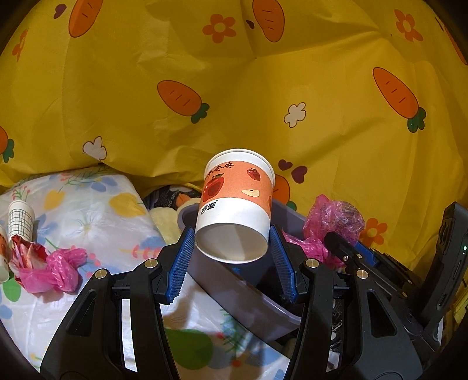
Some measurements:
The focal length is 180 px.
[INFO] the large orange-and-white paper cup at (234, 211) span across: 2.0 in.
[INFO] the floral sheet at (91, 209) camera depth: 9.9 in.
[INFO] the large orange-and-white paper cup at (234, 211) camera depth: 4.3 in.
